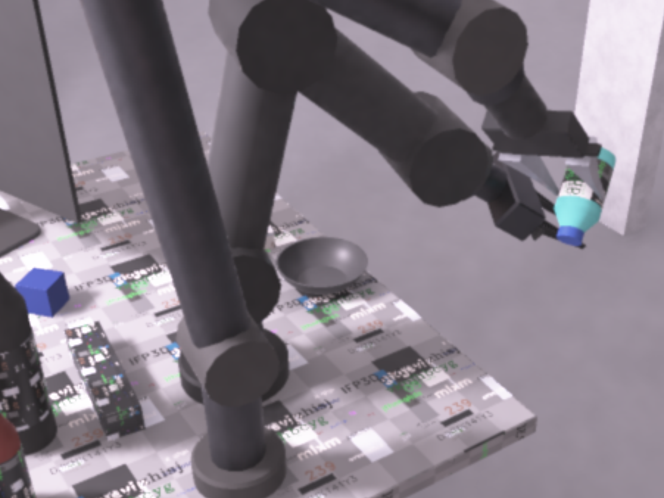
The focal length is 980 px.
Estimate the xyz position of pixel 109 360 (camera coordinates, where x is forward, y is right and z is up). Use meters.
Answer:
(1.247, -0.276, -0.140)

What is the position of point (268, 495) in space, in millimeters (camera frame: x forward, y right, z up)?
(1089, -71, -276)

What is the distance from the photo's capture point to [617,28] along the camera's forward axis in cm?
259.1

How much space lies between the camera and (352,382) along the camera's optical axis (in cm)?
125.8

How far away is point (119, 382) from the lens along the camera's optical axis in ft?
3.971

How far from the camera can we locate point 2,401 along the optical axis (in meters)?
1.115

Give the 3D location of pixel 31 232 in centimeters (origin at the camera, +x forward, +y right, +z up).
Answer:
(156.4, -45.9, 2.4)

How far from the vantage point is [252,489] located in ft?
3.513

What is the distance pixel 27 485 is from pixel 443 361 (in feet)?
1.748

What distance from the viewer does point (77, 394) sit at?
125.3 cm

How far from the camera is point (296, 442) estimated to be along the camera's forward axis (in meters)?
1.167

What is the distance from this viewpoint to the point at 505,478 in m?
1.998

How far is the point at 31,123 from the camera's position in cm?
131.1

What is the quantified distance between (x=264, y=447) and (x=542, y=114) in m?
0.474

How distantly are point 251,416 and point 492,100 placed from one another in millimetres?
415
